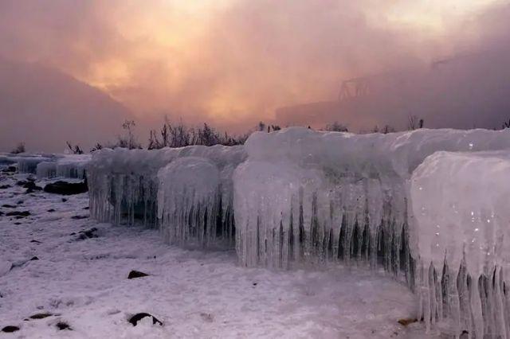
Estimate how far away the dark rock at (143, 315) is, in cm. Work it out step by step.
Edges: (128, 322), (161, 321)
Real size ~ 28.5 cm
Apparent size = sqrt((161 - 128)**2 + (322 - 321)**2) = 33 px
Focal length ~ 420 px
Depth = focal length * real size / apparent size = 420 * 28.5 / 33 = 362.7 cm
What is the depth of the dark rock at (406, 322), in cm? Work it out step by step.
Edges: (397, 322), (417, 320)
Real size ~ 17.3 cm
Apparent size = sqrt((417 - 397)**2 + (322 - 320)**2) = 20 px
Depth = focal length * real size / apparent size = 420 * 17.3 / 20 = 363.3 cm
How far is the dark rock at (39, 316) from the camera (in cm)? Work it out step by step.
Edges: (29, 316), (52, 315)
Real size ~ 21.1 cm
Apparent size = sqrt((52 - 29)**2 + (316 - 315)**2) = 23 px
Depth = focal length * real size / apparent size = 420 * 21.1 / 23 = 385.3 cm
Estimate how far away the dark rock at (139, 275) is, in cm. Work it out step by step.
Edges: (127, 278), (149, 274)
Real size ~ 26.4 cm
Apparent size = sqrt((149 - 127)**2 + (278 - 274)**2) = 22 px
Depth = focal length * real size / apparent size = 420 * 26.4 / 22 = 504.0 cm
